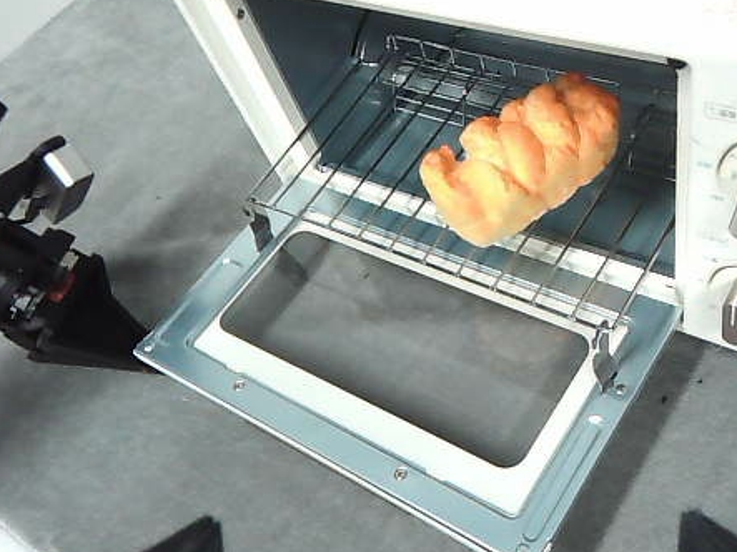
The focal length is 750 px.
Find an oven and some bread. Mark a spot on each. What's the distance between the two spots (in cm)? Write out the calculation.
Oven: pixel (460, 376), depth: about 46.1 cm
Bread: pixel (533, 153), depth: about 38.7 cm
Offset across the image: about 12.3 cm
Depth offset = 46.1 - 38.7 = 7.4 cm
Straight-line distance = sqrt(offset across the image^2 + depth offset^2) = sqrt(12.3^2 + 7.4^2) = 14.4 cm
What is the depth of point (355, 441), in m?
0.416
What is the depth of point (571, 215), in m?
0.436
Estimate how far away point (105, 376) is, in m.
0.529
